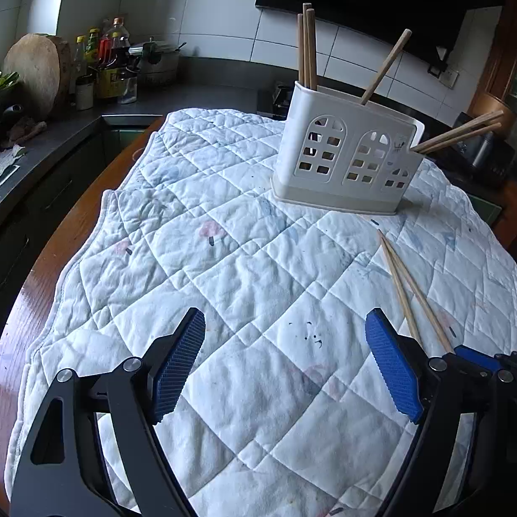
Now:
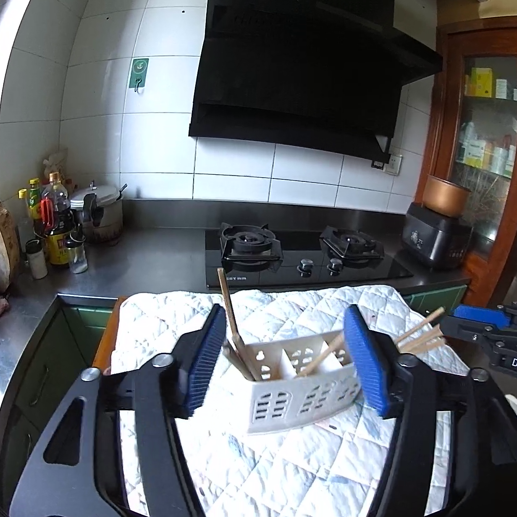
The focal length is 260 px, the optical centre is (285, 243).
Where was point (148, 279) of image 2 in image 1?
[198, 107]
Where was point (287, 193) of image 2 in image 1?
[342, 73]
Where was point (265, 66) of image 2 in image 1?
out of view
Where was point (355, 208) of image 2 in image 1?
[407, 105]
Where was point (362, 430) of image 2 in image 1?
[404, 236]
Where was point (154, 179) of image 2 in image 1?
[214, 41]
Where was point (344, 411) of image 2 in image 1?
[387, 216]
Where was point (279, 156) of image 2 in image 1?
[341, 37]
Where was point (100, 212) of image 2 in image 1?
[157, 58]
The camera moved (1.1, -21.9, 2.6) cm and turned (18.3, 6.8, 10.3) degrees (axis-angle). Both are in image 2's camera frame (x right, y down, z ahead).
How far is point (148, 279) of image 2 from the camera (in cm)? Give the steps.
Same point in image 1: (198, 107)
Lens distortion: too large to triangulate
Estimated depth ~ 65.3 cm
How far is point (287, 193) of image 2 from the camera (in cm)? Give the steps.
Same point in image 1: (342, 73)
Lens distortion: too large to triangulate
Estimated depth ~ 113.4 cm
